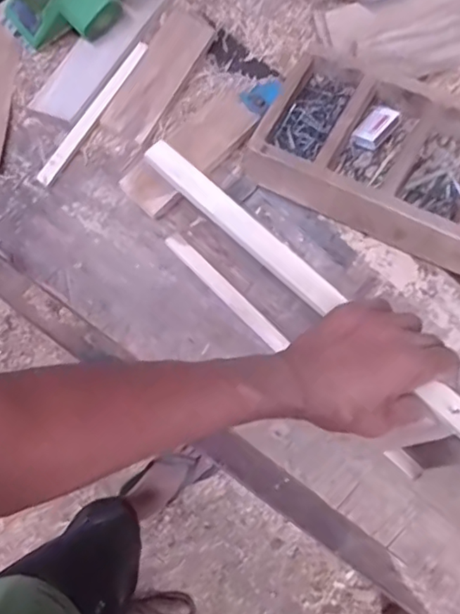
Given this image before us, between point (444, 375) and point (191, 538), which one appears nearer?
point (444, 375)

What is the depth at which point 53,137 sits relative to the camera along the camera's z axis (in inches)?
31.12

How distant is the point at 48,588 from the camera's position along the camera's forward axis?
624 millimetres

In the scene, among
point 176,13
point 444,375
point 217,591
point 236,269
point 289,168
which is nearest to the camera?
point 444,375

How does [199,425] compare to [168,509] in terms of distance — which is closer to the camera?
[199,425]

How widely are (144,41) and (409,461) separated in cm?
69.6

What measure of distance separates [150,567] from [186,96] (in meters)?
1.08

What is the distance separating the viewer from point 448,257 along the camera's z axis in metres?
0.68

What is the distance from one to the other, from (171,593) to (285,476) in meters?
0.51

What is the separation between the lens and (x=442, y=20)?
30.10 inches

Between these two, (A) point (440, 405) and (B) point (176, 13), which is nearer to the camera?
(A) point (440, 405)

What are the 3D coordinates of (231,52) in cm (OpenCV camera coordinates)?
(0.2, -38.5, 83.3)

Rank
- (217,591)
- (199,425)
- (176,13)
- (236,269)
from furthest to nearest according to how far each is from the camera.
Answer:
(217,591) > (176,13) > (236,269) > (199,425)

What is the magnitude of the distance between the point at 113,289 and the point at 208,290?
0.13 metres

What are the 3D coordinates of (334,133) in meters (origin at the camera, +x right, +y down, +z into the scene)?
(0.130, -0.217, 0.695)

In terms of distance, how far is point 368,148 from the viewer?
0.72m

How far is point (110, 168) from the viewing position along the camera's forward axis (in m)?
0.79

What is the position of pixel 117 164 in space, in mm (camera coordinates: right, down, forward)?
(-163, -206, 786)

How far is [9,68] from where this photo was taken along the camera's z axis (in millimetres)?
807

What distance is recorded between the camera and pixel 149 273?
2.436ft

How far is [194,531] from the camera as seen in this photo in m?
1.35

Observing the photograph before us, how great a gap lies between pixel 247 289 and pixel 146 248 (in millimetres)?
150

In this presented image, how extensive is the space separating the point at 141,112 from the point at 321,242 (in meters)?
0.32
